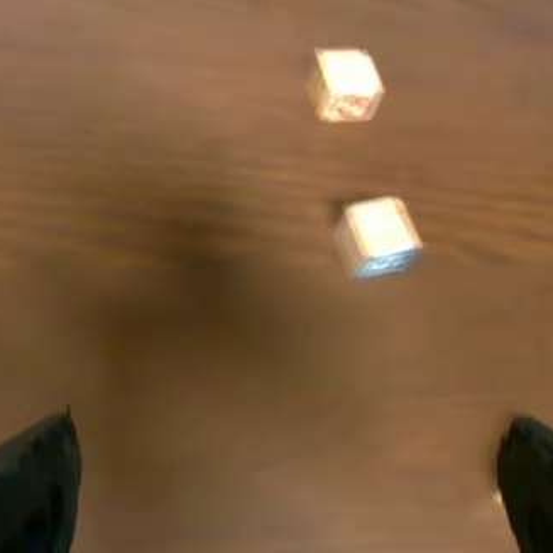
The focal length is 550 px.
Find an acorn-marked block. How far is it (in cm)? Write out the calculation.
Position in the image: (345, 82)
Edges: (346, 49), (346, 120)
Size in pixels = 120 - 49 = 71 px
True size ~ 4.3 cm
Depth = focal length * true size / size in pixels = 550 * 4.3 / 71 = 33.3 cm
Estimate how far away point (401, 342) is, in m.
0.299
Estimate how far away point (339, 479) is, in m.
0.261
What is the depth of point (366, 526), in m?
0.255
